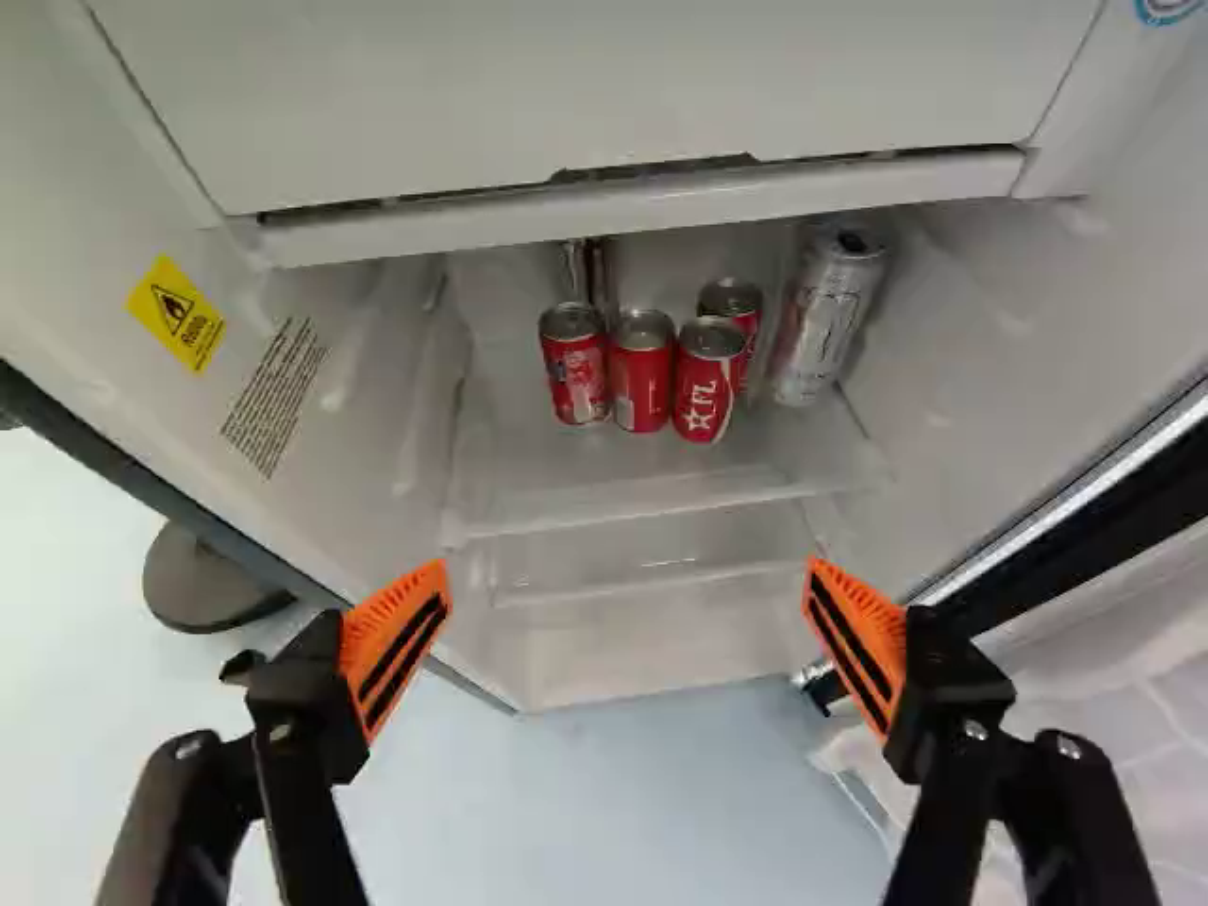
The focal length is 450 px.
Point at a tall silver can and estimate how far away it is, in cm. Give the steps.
Location: (825, 319)
Edges: (790, 300), (859, 329)
Apparent span = √((859 - 790)² + (329 - 300)²) = 75 px
Real span ≈ 6.2 cm
Distance from the camera = focal length × real span / apparent span = 450 × 6.2 / 75 = 37.2 cm
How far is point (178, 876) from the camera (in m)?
0.079
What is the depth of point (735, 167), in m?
0.195
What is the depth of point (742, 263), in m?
0.498
